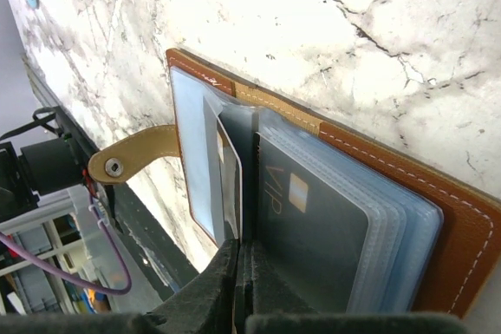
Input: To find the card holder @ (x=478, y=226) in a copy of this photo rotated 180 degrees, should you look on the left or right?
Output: left
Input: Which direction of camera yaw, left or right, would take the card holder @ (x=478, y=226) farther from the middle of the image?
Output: left
